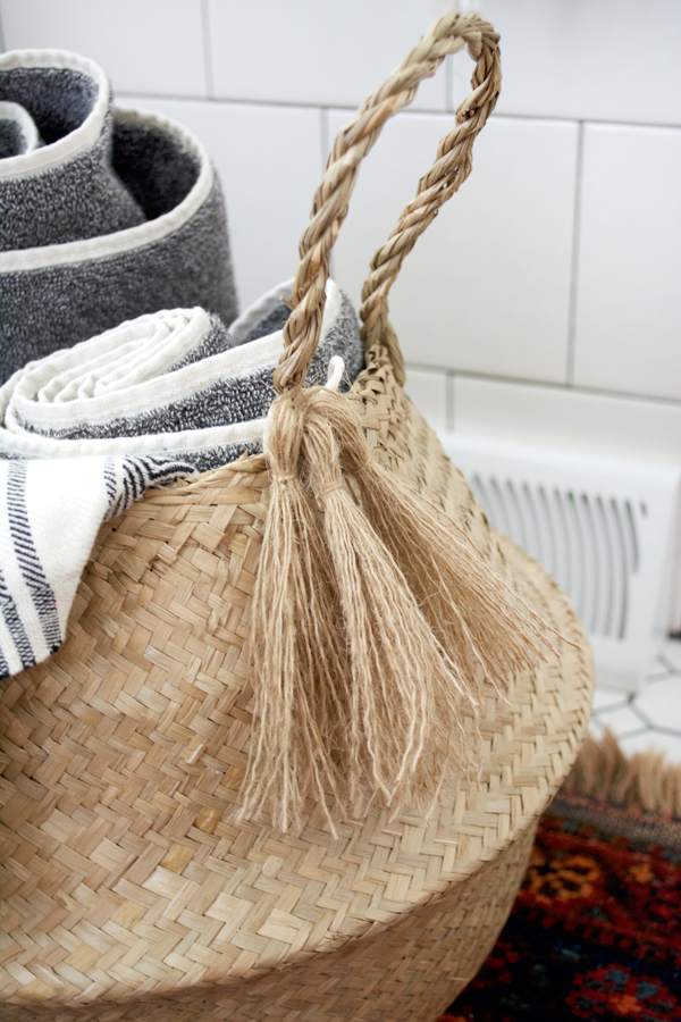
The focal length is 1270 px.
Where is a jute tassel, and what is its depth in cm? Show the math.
Position in the image: (367, 629)
Opposite edges: (343, 398), (380, 803)
Size in pixels = sqrt((380 - 343)^2 + (803 - 398)^2) = 407 px
True size: about 14.5 cm
Depth = focal length * true size / size in pixels = 1270 * 14.5 / 407 = 45.2 cm
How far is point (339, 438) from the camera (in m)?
0.46
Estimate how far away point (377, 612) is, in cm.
44.3
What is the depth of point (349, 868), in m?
0.47
